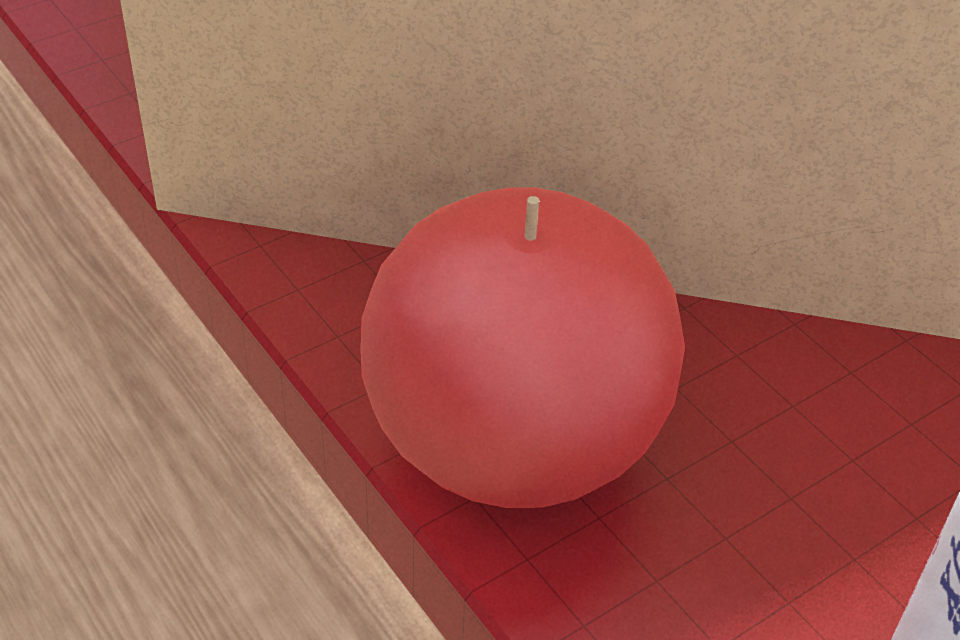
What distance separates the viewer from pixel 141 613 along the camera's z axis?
45.00 inches

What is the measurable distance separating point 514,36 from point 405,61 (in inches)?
1.17

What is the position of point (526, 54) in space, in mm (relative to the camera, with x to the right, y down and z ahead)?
(11, -65, 337)

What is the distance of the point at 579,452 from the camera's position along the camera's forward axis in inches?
11.47

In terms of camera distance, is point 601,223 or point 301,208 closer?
point 601,223

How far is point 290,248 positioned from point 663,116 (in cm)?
11.4

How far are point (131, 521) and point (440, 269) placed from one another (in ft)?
3.213

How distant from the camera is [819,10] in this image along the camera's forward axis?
1.026ft

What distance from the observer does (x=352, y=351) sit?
36.3cm

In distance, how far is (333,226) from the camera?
390mm

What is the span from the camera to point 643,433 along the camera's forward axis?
0.301m

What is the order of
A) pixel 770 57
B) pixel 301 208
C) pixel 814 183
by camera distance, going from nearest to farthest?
pixel 770 57 → pixel 814 183 → pixel 301 208

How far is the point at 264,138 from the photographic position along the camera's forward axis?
372 mm

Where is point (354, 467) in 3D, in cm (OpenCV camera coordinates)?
(-3.1, 3.6, 34.1)

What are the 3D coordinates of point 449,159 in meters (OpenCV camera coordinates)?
(-0.008, -0.042, 0.365)

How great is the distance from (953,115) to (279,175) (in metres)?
0.176

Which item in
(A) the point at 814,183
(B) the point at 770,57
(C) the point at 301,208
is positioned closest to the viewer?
(B) the point at 770,57

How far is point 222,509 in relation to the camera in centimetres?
122.0

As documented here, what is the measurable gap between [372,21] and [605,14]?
0.189 ft

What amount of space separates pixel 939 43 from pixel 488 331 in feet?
0.409

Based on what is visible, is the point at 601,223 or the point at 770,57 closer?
the point at 601,223

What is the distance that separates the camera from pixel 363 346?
1.012 ft

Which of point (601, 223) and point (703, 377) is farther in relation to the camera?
point (703, 377)
